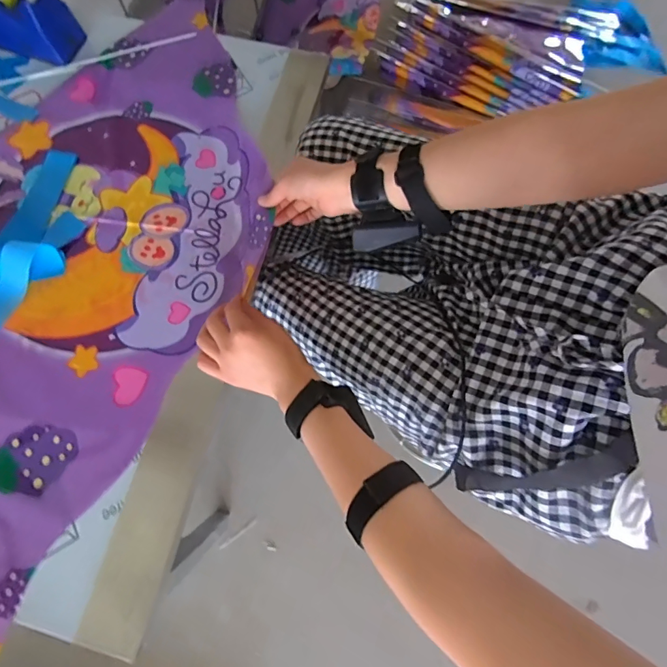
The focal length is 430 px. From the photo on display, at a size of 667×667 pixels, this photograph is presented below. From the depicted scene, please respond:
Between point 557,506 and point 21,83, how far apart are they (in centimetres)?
89.1

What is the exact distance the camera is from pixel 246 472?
97.5 cm

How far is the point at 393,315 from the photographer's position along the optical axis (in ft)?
1.593

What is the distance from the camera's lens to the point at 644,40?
4.018 feet

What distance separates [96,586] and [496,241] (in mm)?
552

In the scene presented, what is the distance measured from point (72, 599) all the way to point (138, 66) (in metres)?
0.704

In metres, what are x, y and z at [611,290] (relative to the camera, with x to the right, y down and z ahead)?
(0.230, -0.038, 0.366)

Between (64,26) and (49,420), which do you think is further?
(64,26)

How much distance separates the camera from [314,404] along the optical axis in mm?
423

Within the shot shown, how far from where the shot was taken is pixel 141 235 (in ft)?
1.802

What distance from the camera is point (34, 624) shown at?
455mm

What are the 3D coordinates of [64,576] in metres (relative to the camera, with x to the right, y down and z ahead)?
(-0.276, 0.245, 0.463)

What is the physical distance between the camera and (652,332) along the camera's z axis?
0.267 metres

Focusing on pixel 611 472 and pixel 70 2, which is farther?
pixel 70 2

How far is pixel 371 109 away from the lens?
1053 millimetres

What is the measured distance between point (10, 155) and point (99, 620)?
59.5cm

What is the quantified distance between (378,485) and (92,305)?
411 mm

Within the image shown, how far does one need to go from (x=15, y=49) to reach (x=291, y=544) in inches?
40.26

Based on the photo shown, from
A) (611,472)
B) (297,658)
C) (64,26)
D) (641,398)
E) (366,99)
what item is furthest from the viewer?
(366,99)

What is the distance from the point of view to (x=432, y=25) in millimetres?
1142

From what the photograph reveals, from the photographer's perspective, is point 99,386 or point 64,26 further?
point 64,26

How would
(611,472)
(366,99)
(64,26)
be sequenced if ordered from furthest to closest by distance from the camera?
(366,99) > (64,26) > (611,472)

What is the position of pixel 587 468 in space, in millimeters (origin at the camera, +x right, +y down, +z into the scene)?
(197, 102, 361)
